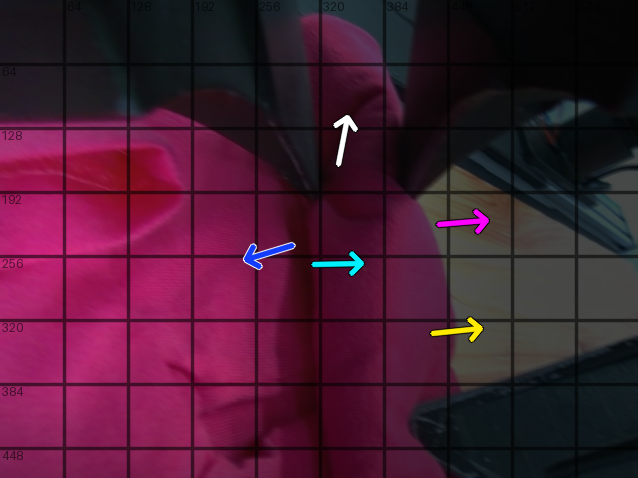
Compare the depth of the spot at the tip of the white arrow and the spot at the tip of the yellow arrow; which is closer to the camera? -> The spot at the tip of the white arrow.
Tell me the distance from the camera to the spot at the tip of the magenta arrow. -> 26.2 centimeters.
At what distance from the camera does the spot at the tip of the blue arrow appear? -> 12.0 centimeters.
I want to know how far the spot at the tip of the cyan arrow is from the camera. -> 11.7 centimeters.
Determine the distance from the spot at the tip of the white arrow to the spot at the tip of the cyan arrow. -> 5.1 centimeters.
